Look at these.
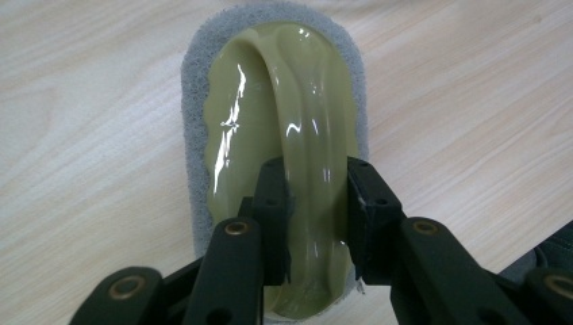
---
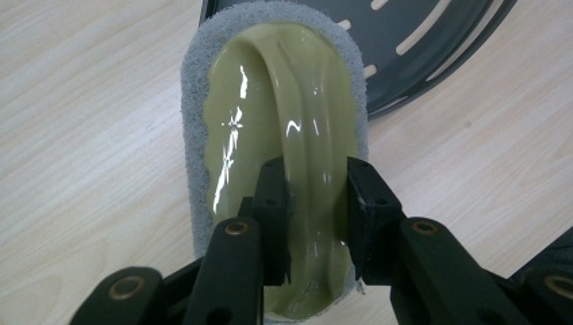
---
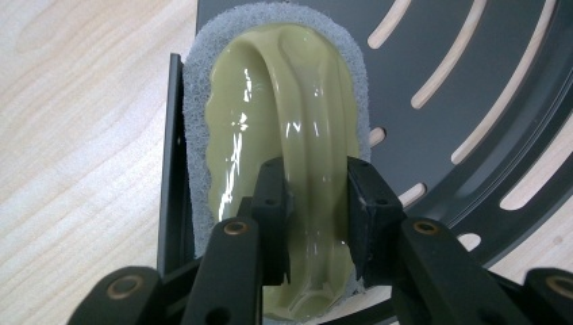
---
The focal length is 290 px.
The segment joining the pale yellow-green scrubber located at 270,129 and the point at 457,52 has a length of 4.9 in.
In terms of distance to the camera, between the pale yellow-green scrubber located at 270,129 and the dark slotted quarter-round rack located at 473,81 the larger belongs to the dark slotted quarter-round rack.
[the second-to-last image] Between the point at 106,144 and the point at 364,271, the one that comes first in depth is the point at 364,271.
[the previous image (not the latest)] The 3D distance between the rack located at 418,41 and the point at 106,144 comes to 10.0 in.
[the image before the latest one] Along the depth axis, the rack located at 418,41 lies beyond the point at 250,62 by 5.1 in.
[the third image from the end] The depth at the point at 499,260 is 8.7 in.
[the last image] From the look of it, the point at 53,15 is 5.4 in from the camera.
